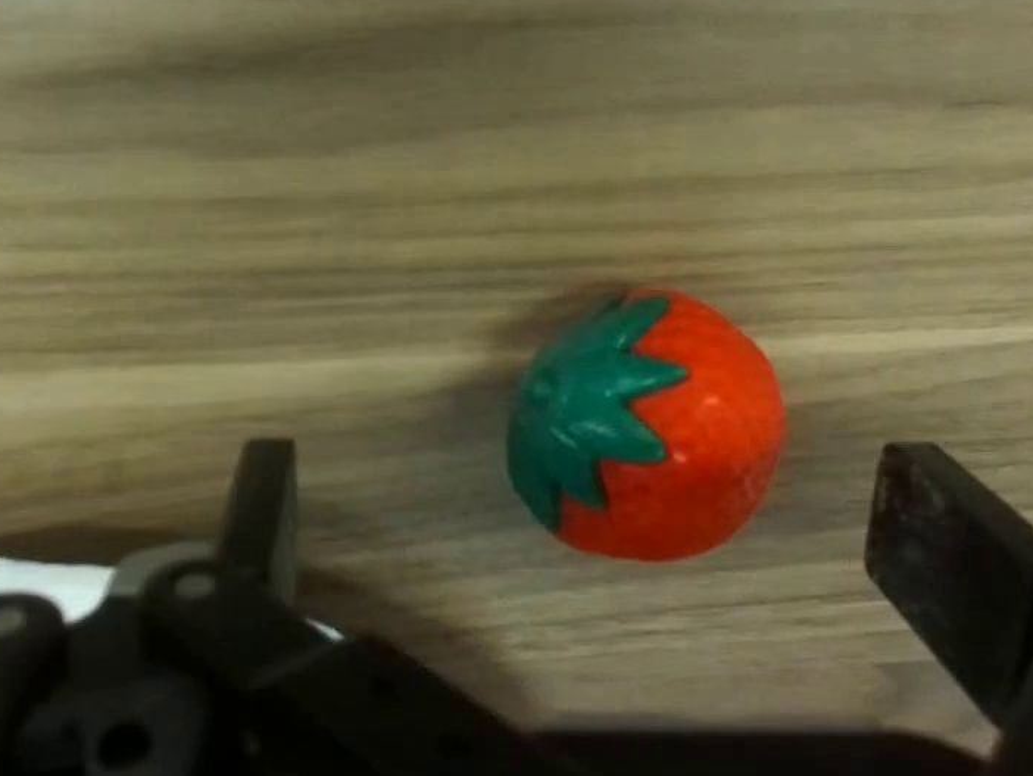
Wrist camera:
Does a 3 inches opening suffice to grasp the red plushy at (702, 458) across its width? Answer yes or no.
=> yes
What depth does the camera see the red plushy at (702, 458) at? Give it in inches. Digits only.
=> 6.4
